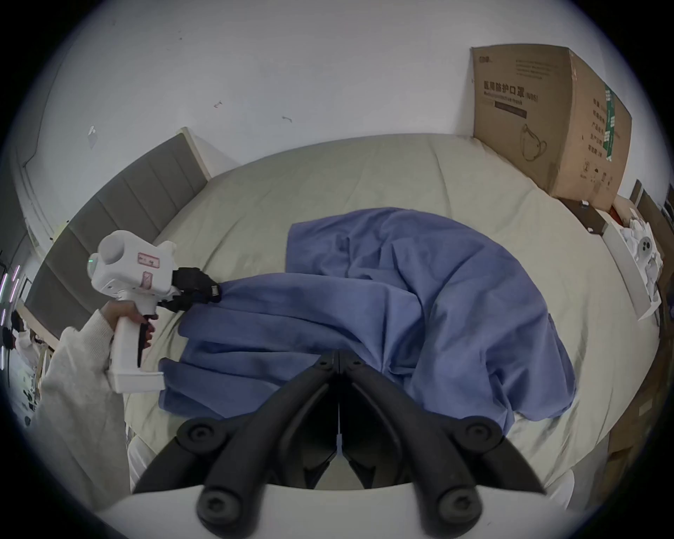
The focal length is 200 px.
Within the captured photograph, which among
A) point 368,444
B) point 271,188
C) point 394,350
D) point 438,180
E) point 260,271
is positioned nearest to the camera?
point 368,444

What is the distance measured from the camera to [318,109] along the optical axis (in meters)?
0.730

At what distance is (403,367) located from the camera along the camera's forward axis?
19.0 centimetres

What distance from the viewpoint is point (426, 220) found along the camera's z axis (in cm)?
29.6

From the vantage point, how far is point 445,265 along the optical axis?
238 mm

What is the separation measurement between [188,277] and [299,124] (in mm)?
896

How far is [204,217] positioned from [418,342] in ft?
2.289

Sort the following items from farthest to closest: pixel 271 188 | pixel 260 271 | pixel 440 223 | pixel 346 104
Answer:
pixel 346 104 → pixel 271 188 → pixel 260 271 → pixel 440 223

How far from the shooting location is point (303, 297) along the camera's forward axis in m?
0.241

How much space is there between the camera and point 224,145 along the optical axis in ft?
2.793

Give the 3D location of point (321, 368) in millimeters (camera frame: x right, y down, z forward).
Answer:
(-7, 46, 86)

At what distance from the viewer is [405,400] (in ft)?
0.200

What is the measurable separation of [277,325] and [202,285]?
0.145 metres

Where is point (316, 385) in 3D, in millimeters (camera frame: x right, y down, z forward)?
(-8, 48, 73)

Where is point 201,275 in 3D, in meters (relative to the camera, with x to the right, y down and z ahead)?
(-0.214, 0.010, 0.268)

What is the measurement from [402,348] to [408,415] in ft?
0.522

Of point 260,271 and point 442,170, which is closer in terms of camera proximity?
point 260,271

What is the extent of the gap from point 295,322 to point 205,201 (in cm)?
76.5

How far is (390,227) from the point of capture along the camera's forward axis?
0.309m

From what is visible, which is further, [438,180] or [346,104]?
[346,104]

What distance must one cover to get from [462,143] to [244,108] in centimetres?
103.2

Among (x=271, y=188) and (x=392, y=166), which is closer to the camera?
(x=392, y=166)

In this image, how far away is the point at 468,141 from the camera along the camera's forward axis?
0.636 m
